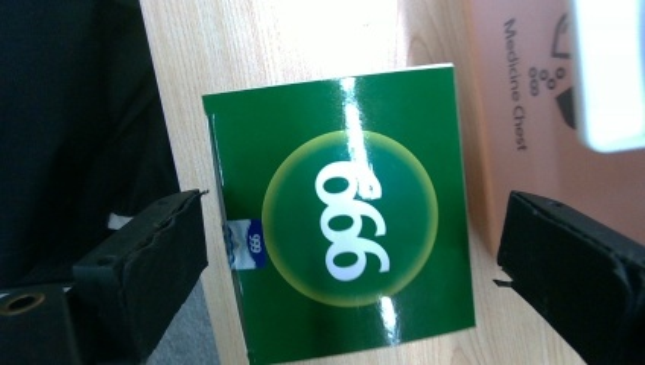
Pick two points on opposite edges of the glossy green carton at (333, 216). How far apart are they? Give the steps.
Physical size ≈ 7.3 cm
Endpoints: (225, 231), (462, 199)
Size in pixels = √((462 − 225)² + (231 − 199)²) = 239 px
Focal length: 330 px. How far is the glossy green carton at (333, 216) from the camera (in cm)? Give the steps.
Distance from the camera = focal length × physical size ÷ size in pixels = 330 × 7.3 ÷ 239 = 10.1 cm
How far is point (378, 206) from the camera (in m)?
0.10
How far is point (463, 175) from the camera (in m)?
0.10
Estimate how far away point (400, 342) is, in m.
0.11
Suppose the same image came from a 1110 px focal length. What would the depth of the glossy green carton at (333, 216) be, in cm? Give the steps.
Distance from the camera = focal length × physical size ÷ size in pixels = 1110 × 7.3 ÷ 239 = 33.9 cm
